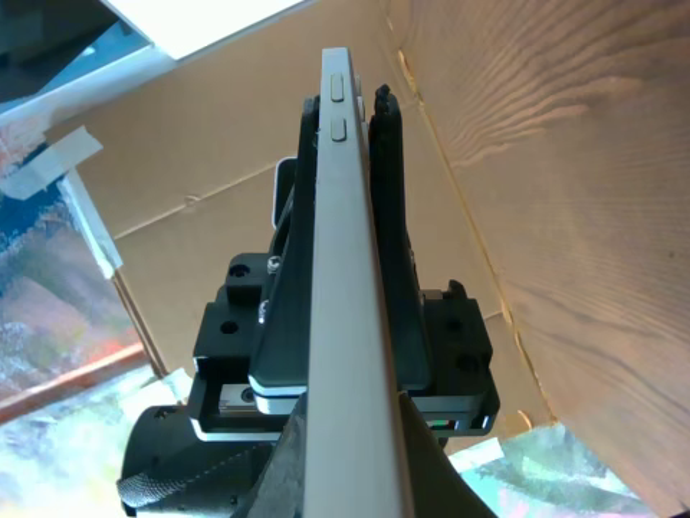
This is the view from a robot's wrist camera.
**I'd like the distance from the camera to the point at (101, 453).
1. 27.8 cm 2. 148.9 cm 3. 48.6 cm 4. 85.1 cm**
4

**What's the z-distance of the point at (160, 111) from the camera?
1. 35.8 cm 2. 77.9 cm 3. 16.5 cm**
2

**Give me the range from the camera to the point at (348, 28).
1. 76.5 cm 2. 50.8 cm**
1

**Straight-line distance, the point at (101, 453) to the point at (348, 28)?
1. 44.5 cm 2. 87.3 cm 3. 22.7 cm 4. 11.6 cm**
2

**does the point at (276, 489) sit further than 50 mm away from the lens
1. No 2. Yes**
2

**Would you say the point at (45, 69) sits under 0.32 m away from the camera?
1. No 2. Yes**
1

